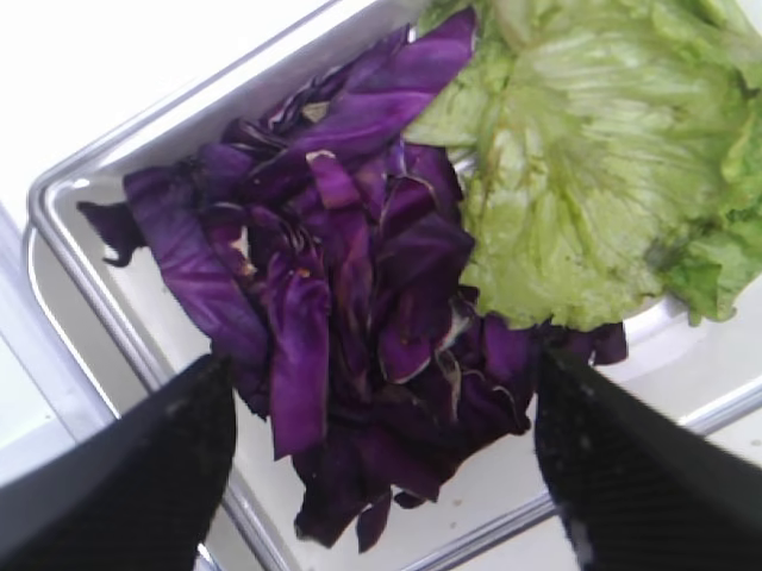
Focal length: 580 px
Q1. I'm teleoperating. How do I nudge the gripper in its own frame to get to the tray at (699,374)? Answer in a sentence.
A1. Go 10.1 cm to the right, 3.3 cm down and 5.8 cm forward.

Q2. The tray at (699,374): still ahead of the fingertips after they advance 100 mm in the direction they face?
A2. no

